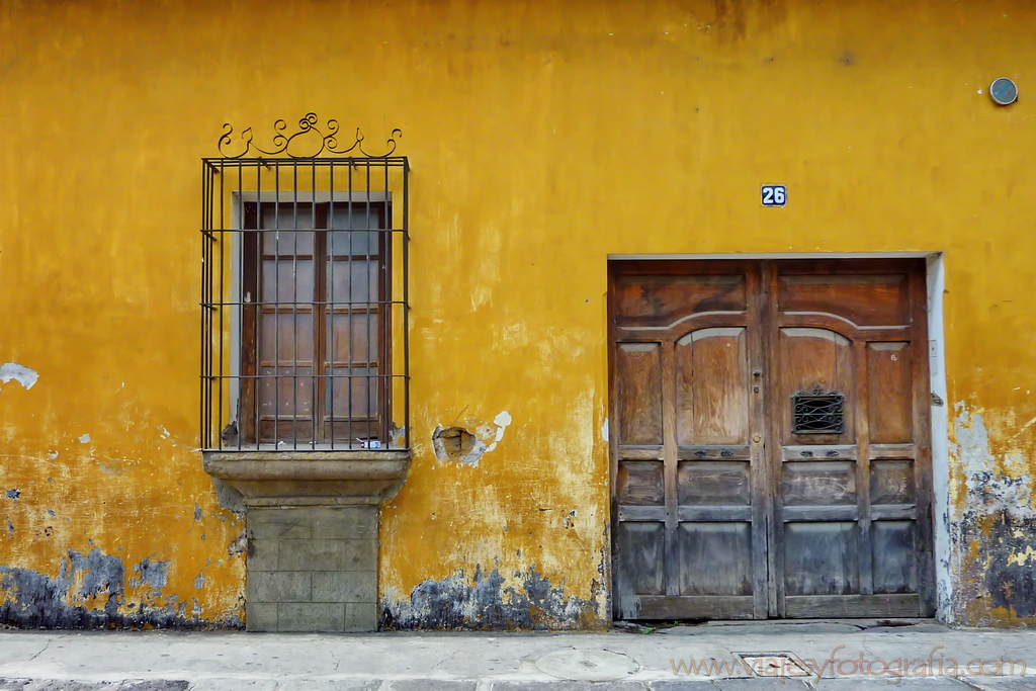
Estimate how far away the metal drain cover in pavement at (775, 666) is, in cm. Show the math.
Edges: (746, 669), (810, 667)
Actual size ≈ 32.1 cm
Apparent size = √((810 - 746)² + (669 - 667)²) = 64 px
Focal length ≈ 780 px
Depth = focal length × actual size / apparent size = 780 × 32.1 / 64 = 391.2 cm
